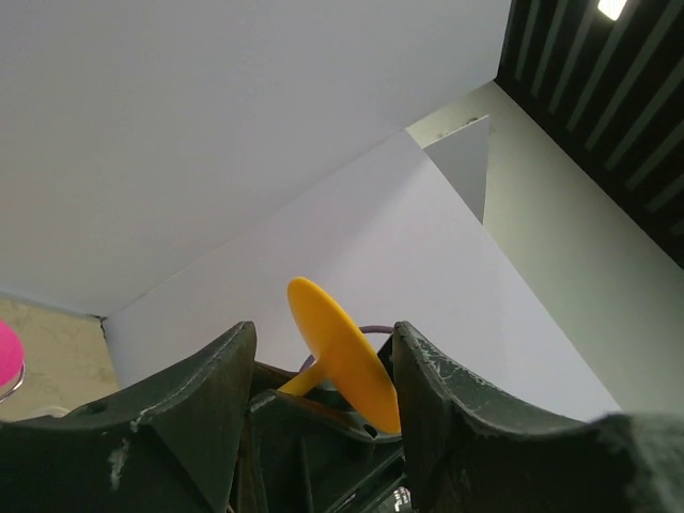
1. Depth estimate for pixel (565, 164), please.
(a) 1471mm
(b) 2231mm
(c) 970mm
b
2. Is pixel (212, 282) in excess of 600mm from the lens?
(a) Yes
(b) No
a
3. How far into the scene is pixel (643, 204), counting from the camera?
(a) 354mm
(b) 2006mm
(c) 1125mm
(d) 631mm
b
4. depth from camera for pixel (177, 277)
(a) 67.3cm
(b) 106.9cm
b
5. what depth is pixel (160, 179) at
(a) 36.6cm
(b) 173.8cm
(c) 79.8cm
c
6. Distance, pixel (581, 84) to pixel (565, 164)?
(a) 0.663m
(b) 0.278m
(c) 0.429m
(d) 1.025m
c
